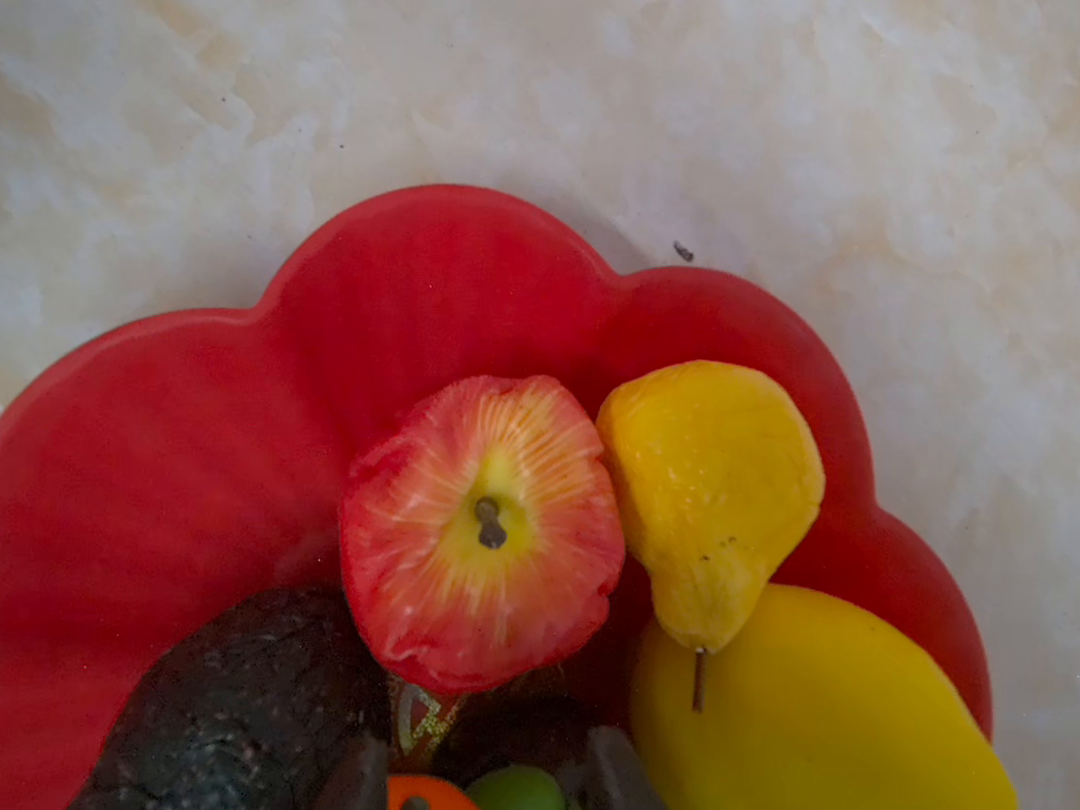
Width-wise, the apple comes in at 2.3 inches.
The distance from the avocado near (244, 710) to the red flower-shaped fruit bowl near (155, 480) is 2.2 inches.
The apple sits 5.1 inches from the camera.
